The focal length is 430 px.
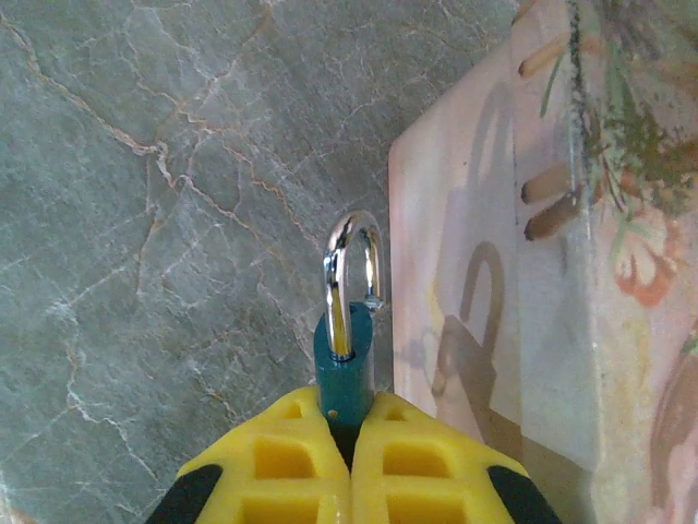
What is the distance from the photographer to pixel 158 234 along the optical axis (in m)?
0.13

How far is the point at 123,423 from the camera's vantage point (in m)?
0.12

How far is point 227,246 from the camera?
0.440ft

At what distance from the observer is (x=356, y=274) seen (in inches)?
5.72

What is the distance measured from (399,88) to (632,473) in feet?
0.45

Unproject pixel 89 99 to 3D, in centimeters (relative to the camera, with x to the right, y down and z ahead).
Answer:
(-7.9, -4.7, 12.7)

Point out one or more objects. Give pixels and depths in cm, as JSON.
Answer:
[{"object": "box", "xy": [491, 273], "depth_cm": 9.0}, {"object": "padlock", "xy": [349, 328], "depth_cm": 8.1}]

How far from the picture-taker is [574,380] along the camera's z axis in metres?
0.07

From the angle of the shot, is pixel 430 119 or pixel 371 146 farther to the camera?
pixel 371 146

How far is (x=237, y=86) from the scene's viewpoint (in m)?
0.14

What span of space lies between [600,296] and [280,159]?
10.5 centimetres

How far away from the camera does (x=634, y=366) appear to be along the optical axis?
2.75 inches

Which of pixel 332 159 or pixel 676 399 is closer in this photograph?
pixel 676 399

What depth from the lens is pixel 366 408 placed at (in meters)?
0.08

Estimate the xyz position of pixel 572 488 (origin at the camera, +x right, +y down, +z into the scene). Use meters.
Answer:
(0.035, 0.036, 0.067)

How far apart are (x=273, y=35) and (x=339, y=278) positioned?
108 mm

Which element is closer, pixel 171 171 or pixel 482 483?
pixel 482 483

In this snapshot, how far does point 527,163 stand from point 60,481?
140 millimetres
